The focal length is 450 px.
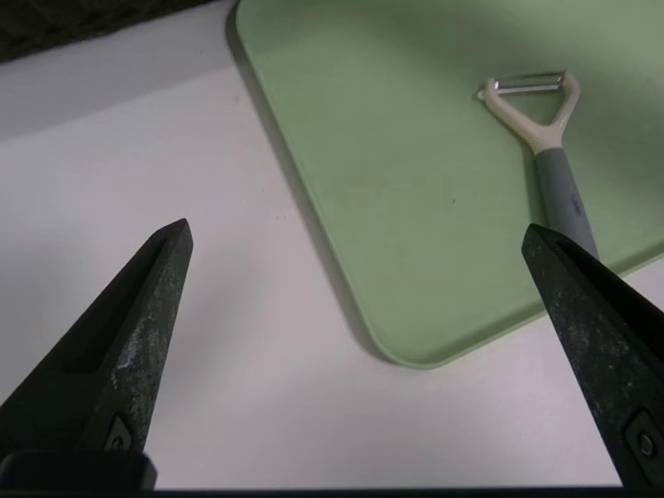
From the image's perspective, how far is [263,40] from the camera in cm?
29.6

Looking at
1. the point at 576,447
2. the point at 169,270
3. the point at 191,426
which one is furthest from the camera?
the point at 576,447

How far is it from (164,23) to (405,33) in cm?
16.3

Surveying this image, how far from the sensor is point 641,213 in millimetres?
305

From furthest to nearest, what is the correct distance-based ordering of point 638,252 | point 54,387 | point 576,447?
point 638,252 > point 576,447 > point 54,387

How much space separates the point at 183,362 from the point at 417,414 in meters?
0.139

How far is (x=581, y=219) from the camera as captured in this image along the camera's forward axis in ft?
0.902

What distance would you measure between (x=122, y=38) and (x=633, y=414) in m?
0.326

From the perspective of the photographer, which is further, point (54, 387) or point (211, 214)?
point (211, 214)

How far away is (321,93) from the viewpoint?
29.4 centimetres

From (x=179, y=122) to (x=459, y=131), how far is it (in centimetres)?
18.3

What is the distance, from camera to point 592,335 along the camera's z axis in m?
0.093

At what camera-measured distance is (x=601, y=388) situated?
0.090 metres

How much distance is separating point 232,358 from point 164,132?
14.6cm

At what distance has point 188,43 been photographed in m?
0.291

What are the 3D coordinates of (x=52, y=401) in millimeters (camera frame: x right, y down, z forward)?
(-43, 24, 67)

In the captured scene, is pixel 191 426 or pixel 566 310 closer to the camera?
pixel 566 310

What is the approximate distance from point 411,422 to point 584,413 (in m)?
0.110

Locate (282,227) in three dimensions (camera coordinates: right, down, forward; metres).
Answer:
(-0.031, -0.013, 0.274)

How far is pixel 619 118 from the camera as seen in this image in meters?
0.319

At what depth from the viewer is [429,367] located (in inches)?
10.13

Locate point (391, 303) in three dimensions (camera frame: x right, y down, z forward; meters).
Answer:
(0.035, 0.033, 0.271)

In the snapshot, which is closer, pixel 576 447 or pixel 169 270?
pixel 169 270
